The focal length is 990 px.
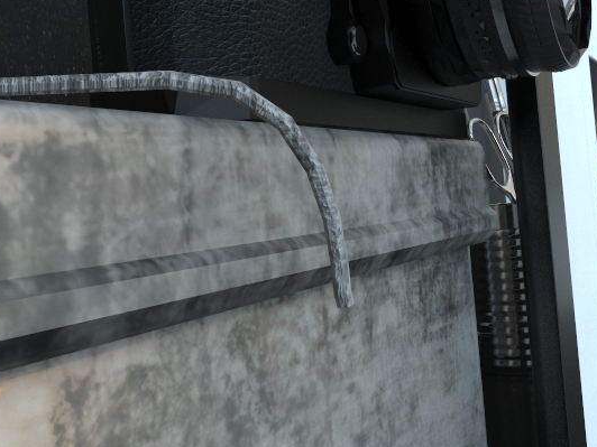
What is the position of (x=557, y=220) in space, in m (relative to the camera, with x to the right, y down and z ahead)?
(0.07, 0.00, 0.26)

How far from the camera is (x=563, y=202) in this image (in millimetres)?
266

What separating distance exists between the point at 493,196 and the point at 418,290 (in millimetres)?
1498

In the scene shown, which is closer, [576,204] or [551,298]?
[551,298]

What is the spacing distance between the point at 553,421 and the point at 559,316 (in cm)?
3

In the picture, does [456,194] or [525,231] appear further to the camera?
[525,231]

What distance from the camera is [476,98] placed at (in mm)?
222

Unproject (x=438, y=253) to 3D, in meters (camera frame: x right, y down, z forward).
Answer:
(0.03, 0.01, 0.20)

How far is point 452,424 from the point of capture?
0.71 ft

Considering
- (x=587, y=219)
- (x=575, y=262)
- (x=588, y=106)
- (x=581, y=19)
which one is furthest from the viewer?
(x=588, y=106)

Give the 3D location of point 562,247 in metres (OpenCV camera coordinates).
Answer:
(0.07, 0.01, 0.26)

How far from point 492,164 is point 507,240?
96 cm

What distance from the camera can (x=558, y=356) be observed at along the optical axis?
25 centimetres

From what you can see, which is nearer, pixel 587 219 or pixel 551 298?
pixel 551 298

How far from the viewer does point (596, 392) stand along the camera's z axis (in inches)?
11.8

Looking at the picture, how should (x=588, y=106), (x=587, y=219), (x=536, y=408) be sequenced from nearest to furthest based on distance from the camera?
(x=536, y=408) < (x=587, y=219) < (x=588, y=106)

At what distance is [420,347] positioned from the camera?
0.20m

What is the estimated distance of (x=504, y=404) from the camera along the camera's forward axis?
640mm

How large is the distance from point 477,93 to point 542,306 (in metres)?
0.06

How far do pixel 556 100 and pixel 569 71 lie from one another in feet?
0.09

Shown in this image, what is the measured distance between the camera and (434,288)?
21 cm

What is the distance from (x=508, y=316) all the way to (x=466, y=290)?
52 centimetres

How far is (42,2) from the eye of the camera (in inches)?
23.0
